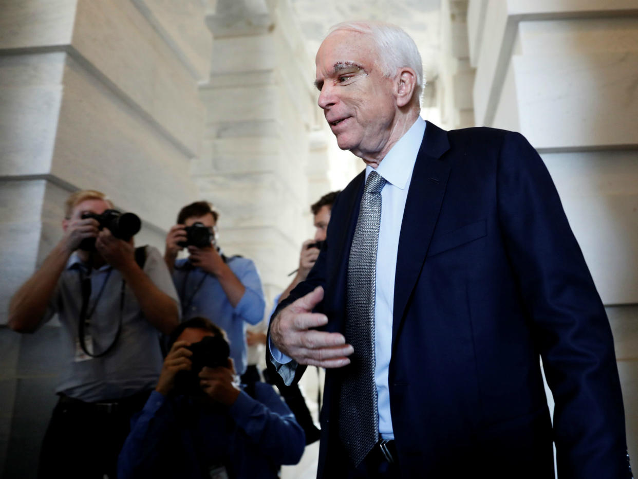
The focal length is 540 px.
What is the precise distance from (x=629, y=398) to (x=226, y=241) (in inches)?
136

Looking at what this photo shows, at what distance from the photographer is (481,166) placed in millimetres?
1039

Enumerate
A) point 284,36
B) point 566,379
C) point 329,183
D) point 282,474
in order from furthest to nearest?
point 329,183, point 284,36, point 282,474, point 566,379

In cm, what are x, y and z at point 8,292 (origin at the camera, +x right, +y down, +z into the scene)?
(-102, 18, 177)

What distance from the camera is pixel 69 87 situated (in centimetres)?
193

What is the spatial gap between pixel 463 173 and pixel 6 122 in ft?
5.33

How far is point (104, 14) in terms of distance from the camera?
212 centimetres

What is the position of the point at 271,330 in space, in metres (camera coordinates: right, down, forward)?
(-0.10, 0.19, 1.11)

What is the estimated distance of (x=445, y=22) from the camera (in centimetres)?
535

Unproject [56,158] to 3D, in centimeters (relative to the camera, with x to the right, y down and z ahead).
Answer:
(-91, -28, 186)

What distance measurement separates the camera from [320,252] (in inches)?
53.4

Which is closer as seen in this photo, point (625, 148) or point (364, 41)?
point (364, 41)

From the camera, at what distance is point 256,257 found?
14.7 feet

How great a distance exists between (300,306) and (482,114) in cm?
167

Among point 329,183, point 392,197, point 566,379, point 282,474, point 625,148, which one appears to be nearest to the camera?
point 566,379

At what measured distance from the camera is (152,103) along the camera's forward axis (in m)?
2.53

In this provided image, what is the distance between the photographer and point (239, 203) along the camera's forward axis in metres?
4.54

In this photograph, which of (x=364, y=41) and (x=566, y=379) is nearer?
(x=566, y=379)

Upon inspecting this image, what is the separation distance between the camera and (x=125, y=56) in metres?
2.28

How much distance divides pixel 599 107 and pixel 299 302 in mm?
1240

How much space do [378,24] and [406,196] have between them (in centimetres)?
43

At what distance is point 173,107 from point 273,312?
1.84 meters
